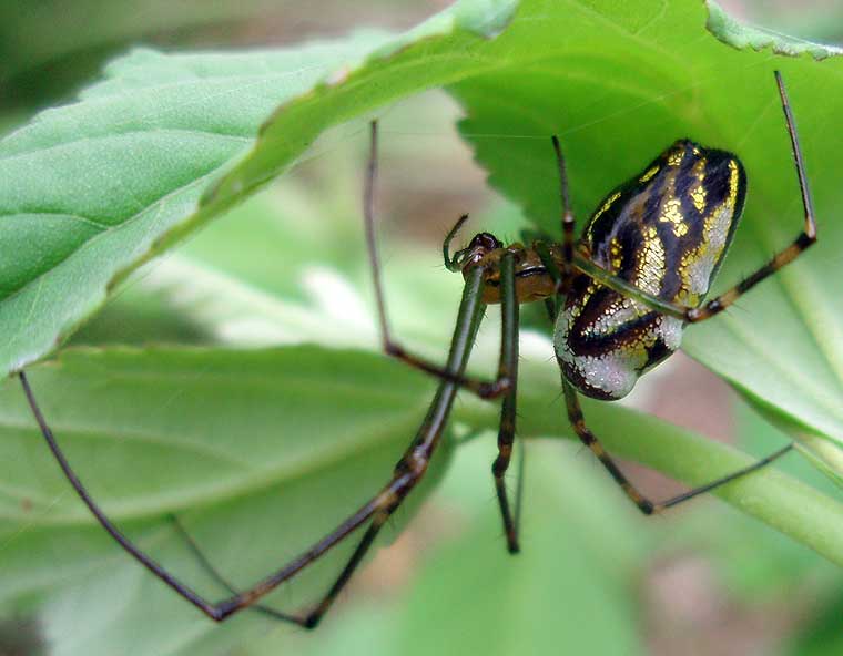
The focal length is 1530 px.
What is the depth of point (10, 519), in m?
0.066
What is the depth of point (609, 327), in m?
0.067
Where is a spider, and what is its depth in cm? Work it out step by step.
Pixel: (590, 337)
Edge pixels: (163, 581), (801, 160)
Apparent span = sqrt((801 - 163)**2 + (581 - 160)**2) = 764 px
Actual span ~ 3.3 cm
Distance from the camera = focal length * actual span / apparent span = 1530 * 3.3 / 764 = 6.6 cm
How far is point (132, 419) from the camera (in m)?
0.066
